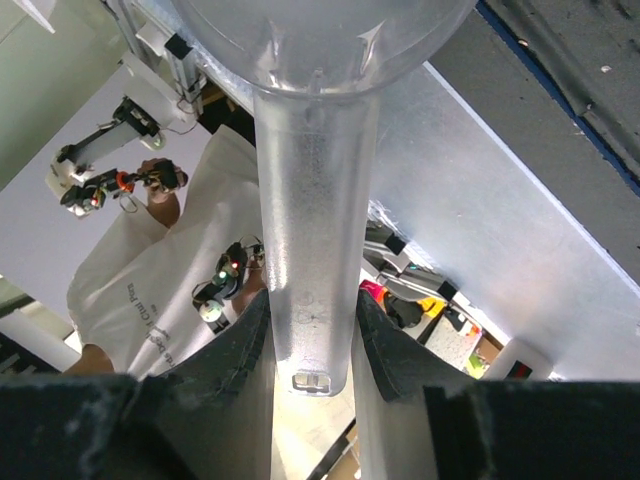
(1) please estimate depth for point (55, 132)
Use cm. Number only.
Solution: 182.7
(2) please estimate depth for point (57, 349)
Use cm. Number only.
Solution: 260.8
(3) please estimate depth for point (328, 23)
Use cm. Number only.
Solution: 6.9
